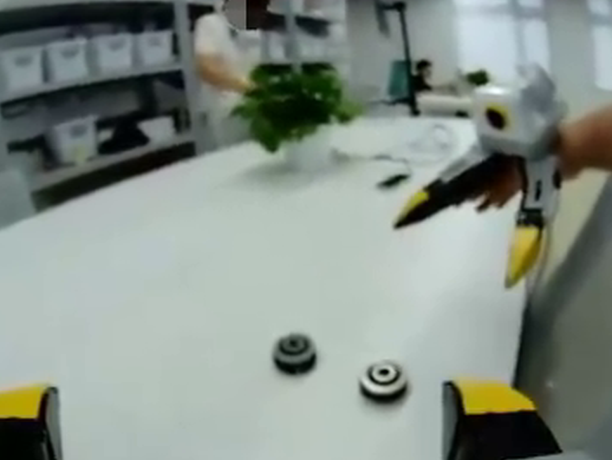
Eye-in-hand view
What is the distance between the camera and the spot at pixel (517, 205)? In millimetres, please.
Around 679 mm.
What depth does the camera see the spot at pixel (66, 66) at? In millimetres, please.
It's 1780 mm away.
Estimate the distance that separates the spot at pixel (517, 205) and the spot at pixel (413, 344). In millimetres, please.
About 486 mm apart.
